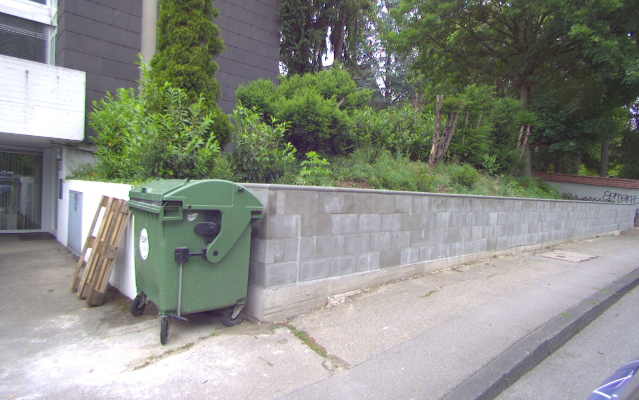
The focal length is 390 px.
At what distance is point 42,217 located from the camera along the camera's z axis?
30.6 ft

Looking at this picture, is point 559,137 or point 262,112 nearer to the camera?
point 262,112

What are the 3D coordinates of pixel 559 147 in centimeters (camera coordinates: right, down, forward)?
(1192, -250, 1997)

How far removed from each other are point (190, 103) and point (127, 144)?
3.96ft

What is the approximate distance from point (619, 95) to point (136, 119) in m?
20.9

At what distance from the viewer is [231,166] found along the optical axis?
5795 millimetres

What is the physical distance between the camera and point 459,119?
13080mm

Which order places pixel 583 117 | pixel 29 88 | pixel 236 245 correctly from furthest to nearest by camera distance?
pixel 583 117 > pixel 29 88 > pixel 236 245

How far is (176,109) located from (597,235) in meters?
14.2

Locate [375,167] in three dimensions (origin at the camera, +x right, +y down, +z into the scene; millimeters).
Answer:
(1288, -720, 8951)

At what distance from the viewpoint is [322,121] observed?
689 centimetres

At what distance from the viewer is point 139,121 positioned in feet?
14.6

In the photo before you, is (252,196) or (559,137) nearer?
(252,196)

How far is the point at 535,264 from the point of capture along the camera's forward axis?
754cm

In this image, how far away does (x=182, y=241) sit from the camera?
3.40 meters

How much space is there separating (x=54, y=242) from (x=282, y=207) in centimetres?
637

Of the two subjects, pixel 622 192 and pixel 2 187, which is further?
pixel 622 192

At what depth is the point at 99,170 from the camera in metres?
7.27

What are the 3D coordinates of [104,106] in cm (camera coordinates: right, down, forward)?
(-435, -182, 756)

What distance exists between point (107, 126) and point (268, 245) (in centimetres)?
454

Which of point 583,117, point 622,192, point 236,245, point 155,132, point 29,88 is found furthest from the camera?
point 622,192

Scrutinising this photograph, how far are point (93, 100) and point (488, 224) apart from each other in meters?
7.81

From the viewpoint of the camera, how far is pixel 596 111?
60.8 ft
